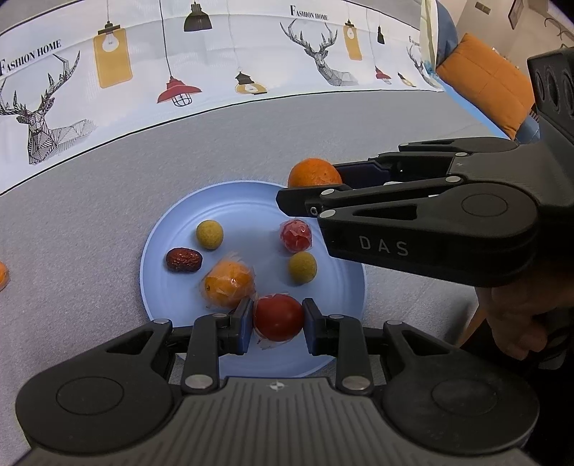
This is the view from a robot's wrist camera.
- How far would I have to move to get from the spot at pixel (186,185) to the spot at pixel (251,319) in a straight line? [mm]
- 219 millimetres
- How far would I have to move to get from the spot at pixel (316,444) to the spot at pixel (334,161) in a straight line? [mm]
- 373 millimetres
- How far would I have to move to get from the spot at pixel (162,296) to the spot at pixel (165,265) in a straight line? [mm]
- 30 millimetres
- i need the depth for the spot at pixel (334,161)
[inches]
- 14.7 inches
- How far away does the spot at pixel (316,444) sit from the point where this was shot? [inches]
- 1.6 inches
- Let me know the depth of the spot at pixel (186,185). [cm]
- 29.5 centimetres
